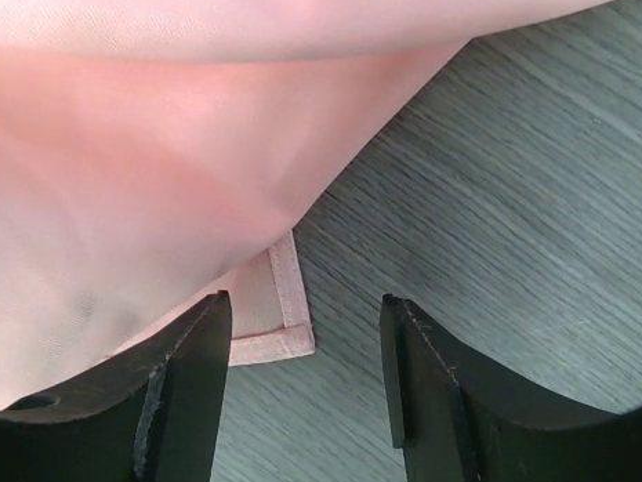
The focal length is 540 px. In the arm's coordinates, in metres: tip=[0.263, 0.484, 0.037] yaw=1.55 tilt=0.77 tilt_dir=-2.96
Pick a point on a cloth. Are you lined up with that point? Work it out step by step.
Cloth: pixel (116, 102)
Where the gripper would land, going straight down: (317, 301)
Gap right in the image ≈ -0.049 m
Gap up in the image ≈ 0.056 m
Image right, in the arm's axes = (cos(yaw), sin(yaw)) = (cos(1.55), sin(1.55)) = (0.021, 1.000)
Image up, in the arm's axes = (-sin(yaw), cos(yaw)) = (-1.000, 0.021)
Move = gap right × image right + gap up × image up = -0.049 × (0.021, 1.000) + 0.056 × (-1.000, 0.021) = (-0.057, -0.048) m
Target = tip + move = (0.263, 0.484) + (-0.057, -0.048) = (0.206, 0.436) m
Length of the move = √((-0.057)² + (-0.048)²) = 0.075 m
Lined up (within 0.02 m)? 0.075 ≥ 0.02, so no
